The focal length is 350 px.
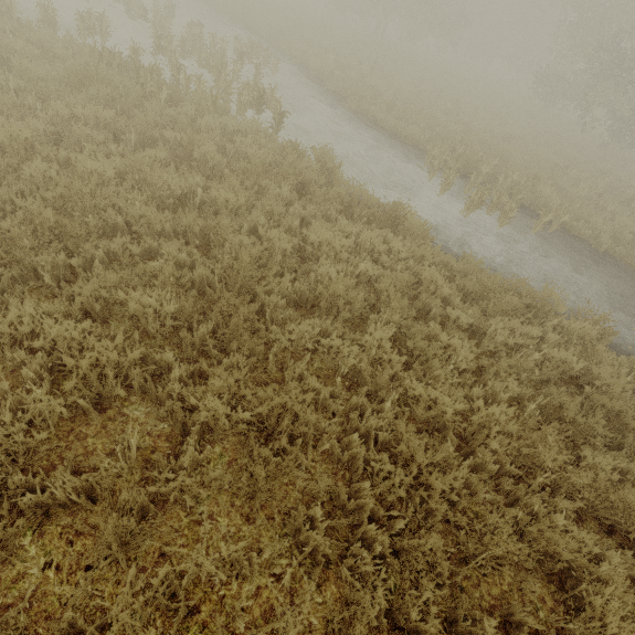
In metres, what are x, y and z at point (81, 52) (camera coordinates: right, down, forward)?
(-5.89, -6.60, 8.81)

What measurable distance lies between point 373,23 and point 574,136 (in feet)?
90.7

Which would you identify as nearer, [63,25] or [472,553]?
[472,553]

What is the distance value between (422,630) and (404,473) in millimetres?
1145

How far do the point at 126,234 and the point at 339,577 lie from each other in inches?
178

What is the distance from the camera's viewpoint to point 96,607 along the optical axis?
244 centimetres

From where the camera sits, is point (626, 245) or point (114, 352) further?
point (626, 245)

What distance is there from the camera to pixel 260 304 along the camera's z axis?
4.45 metres

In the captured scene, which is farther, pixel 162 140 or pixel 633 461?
pixel 162 140

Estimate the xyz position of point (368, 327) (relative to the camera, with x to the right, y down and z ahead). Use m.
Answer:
(0.68, 0.14, 4.77)

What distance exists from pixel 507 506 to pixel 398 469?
156cm

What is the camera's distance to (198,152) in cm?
686

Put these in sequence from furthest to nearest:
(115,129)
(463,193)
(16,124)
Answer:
1. (463,193)
2. (115,129)
3. (16,124)

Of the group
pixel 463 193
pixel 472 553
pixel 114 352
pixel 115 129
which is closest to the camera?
pixel 114 352

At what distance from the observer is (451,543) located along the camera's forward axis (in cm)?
343

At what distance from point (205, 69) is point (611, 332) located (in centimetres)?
1359

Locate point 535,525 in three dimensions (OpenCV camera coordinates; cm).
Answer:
(203, 194, 331)

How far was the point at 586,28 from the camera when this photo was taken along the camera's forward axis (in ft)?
69.4

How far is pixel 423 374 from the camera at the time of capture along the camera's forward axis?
4.71 metres

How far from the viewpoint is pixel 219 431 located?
11.4 feet

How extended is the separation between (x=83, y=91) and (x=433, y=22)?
1147 inches

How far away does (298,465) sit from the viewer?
139 inches

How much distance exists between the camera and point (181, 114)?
24.2ft
